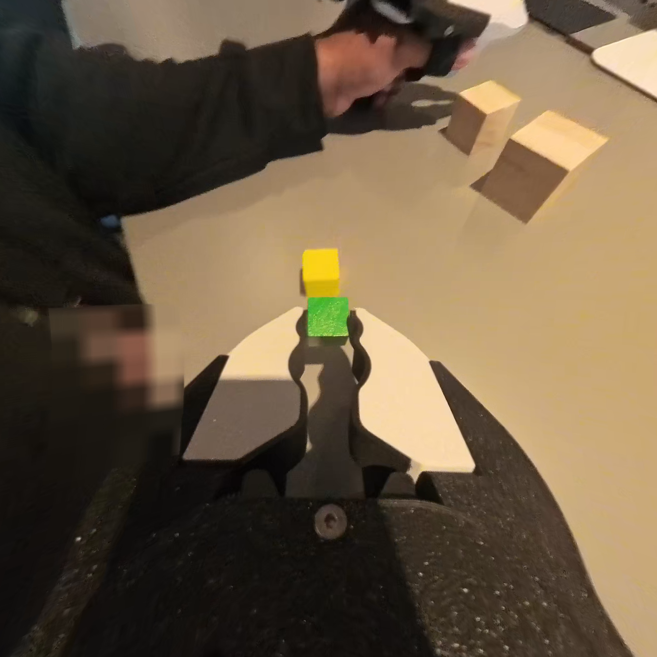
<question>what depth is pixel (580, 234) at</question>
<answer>Approximately 9.2 in</answer>
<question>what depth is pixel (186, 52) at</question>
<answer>Approximately 14.9 in</answer>
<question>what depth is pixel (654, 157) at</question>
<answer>Approximately 10.6 in</answer>
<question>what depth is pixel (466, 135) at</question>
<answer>Approximately 10.7 in</answer>
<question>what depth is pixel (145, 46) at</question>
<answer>Approximately 15.3 in</answer>
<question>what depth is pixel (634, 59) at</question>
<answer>Approximately 13.1 in</answer>
